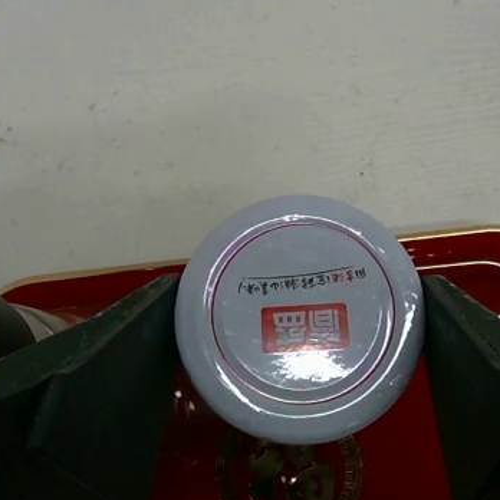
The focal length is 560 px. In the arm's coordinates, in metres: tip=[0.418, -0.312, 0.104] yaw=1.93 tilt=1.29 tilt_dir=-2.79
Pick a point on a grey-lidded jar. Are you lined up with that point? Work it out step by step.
Grey-lidded jar: at (302, 311)
Spot straight below the gripper: (300, 288)
Offset right in the picture ≈ 0.001 m
Offset up in the picture ≈ -0.010 m
Picture right, in the arm's axes = (cos(yaw), sin(yaw)) = (cos(1.93), sin(1.93)) = (-0.352, 0.936)
Picture up, in the arm's axes = (-sin(yaw), cos(yaw)) = (-0.936, -0.352)
Move = offset right × picture right + offset up × picture up = 0.001 × (-0.352, 0.936) + (-0.010) × (-0.936, -0.352) = (0.009, 0.004) m
Target = tip + move = (0.418, -0.312) + (0.009, 0.004) = (0.427, -0.308) m
Length of the move = √(0.009² + 0.004²) = 0.010 m
Lined up (within 0.02 m)? 0.010 < 0.02, so yes
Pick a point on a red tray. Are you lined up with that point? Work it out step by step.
Red tray: at (362, 497)
Spot straight below the gripper: (300, 288)
Offset right in the picture ≈ 0.025 m
Offset up in the picture ≈ -0.054 m
Picture right, in the arm's axes = (cos(yaw), sin(yaw)) = (cos(1.93), sin(1.93)) = (-0.352, 0.936)
Picture up, in the arm's axes = (-sin(yaw), cos(yaw)) = (-0.936, -0.352)
Move = offset right × picture right + offset up × picture up = 0.025 × (-0.352, 0.936) + (-0.054) × (-0.936, -0.352) = (0.042, 0.042) m
Target = tip + move = (0.418, -0.312) + (0.042, 0.042) = (0.460, -0.270) m
Length of the move = √(0.042² + 0.042²) = 0.059 m
Lined up (within 0.02 m)? 0.059 ≥ 0.02, so no
